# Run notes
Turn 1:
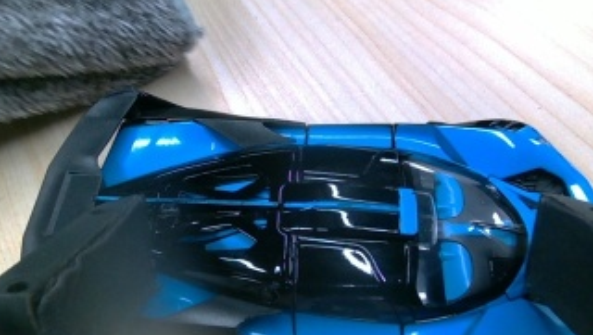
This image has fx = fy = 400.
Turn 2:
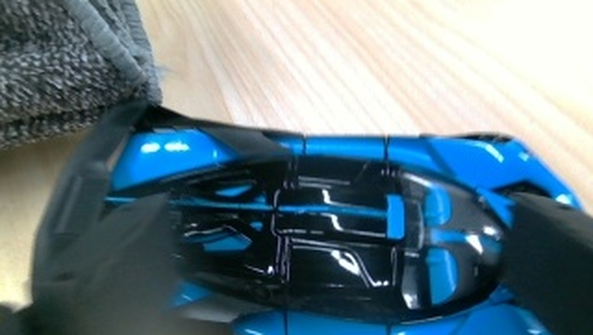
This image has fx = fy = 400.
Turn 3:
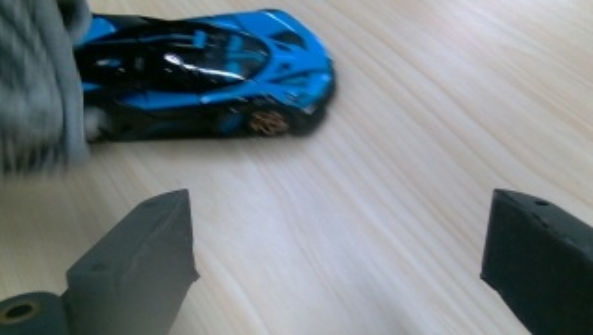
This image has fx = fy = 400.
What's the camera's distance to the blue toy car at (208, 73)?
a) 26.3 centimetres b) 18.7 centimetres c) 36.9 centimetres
b)
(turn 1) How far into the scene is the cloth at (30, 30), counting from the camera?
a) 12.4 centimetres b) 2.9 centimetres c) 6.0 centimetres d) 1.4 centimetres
a)
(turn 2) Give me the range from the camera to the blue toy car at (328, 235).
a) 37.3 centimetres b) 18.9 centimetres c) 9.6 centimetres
c)
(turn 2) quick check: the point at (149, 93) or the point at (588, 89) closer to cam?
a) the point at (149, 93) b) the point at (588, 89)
a)
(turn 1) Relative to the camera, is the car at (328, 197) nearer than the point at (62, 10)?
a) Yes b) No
a)
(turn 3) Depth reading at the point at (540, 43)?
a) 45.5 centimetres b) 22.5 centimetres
b)
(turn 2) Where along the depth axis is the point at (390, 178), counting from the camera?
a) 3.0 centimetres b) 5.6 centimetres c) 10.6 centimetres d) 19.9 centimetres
c)
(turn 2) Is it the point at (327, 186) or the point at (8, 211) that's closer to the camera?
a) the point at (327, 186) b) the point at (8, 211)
a)
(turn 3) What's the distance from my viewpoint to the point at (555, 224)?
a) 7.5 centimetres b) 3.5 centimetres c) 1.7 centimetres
a)
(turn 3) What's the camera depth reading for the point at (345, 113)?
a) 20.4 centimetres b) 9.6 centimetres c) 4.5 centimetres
a)
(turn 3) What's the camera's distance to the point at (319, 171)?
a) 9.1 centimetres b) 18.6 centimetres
b)
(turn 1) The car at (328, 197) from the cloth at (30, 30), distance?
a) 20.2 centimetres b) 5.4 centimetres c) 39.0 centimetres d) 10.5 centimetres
d)
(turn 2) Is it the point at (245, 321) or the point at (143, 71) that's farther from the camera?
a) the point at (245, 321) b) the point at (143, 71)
b)
